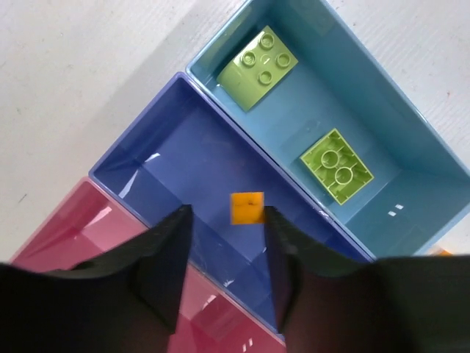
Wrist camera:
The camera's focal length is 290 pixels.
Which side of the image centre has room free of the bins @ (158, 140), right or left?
Right.
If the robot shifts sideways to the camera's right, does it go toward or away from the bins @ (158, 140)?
Away from.
